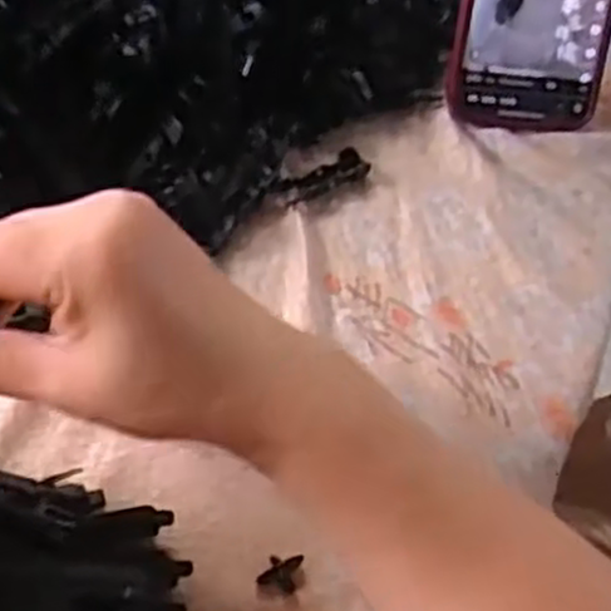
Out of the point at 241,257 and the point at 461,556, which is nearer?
the point at 461,556

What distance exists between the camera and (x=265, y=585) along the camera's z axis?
335 millimetres

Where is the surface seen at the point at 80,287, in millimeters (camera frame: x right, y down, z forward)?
(-62, -5, 260)

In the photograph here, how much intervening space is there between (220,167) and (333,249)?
0.063m

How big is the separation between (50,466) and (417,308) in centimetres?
17.0

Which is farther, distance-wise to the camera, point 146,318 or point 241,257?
point 241,257

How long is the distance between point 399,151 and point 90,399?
0.829 feet

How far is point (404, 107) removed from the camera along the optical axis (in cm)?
49.0

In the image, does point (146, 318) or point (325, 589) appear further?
point (325, 589)

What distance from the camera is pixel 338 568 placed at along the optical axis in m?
0.340

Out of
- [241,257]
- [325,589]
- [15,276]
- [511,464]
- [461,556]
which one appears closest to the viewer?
[15,276]

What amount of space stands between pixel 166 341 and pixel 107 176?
0.149m

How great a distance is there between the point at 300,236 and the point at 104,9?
13.0 cm

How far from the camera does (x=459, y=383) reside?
40.0 centimetres

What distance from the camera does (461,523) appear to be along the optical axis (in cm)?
30.4

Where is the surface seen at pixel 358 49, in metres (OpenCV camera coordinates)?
(0.025, -0.125, 0.474)

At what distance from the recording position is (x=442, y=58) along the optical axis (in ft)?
1.663

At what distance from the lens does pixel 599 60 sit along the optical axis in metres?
0.479

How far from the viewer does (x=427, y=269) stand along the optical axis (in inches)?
17.01

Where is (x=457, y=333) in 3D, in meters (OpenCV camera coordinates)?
(0.064, 0.012, 0.414)

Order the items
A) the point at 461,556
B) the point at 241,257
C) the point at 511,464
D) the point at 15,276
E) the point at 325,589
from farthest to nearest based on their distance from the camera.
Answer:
the point at 241,257 > the point at 511,464 > the point at 325,589 > the point at 461,556 > the point at 15,276

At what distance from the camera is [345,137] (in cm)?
47.9

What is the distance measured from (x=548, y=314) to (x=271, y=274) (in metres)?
0.121
